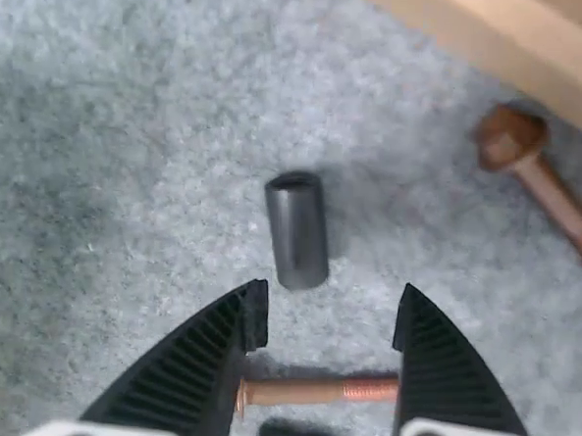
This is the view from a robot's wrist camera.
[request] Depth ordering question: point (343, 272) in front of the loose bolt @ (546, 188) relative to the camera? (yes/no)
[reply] No
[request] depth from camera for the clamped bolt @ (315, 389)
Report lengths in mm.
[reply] 170 millimetres
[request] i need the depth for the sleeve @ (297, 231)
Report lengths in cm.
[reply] 13.4 centimetres
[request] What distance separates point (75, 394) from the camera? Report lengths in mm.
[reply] 186 millimetres
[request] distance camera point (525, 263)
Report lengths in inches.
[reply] 6.0 inches
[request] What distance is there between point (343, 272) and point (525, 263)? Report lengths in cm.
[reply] 6.4 centimetres
